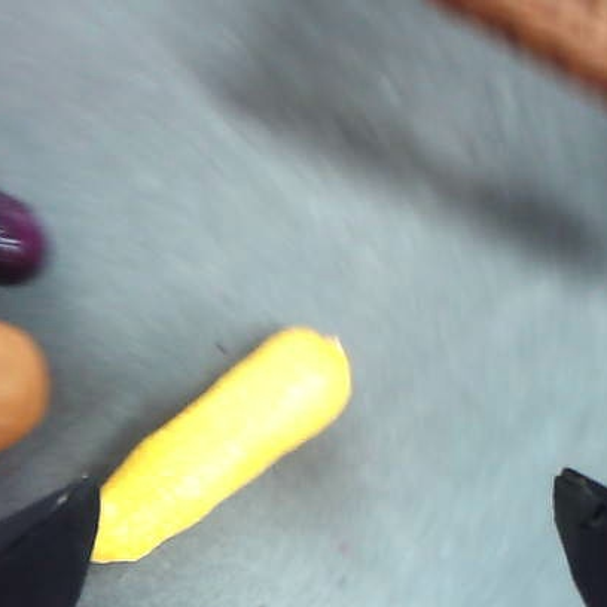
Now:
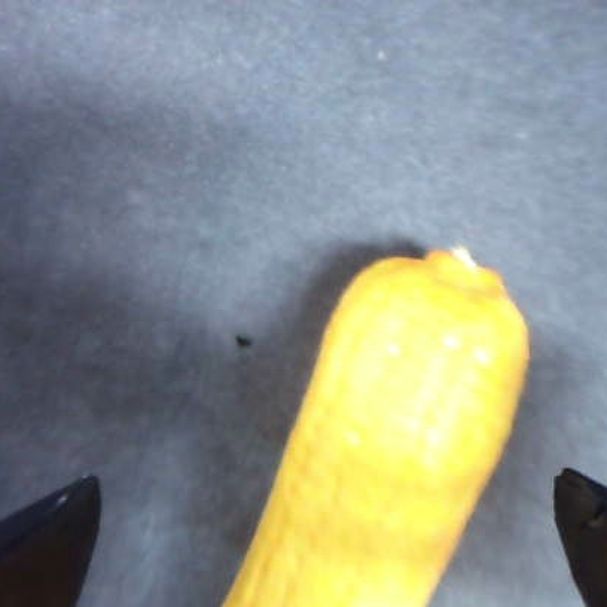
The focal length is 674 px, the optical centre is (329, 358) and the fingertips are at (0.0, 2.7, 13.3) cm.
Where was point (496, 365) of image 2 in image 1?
[340, 376]
